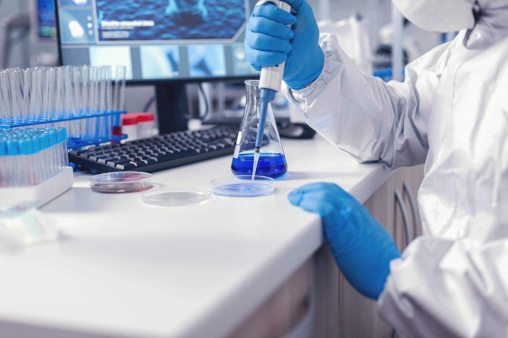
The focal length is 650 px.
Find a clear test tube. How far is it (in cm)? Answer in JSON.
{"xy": [83, 98], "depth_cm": 110.8}
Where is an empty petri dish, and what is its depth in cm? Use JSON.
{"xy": [177, 196], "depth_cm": 87.6}
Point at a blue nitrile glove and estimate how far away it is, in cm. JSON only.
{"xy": [350, 235], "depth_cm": 79.6}
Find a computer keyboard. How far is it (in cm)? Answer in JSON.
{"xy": [158, 151], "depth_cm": 106.3}
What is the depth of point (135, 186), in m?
0.92
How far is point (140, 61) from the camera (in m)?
1.28
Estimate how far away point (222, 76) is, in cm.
139.9
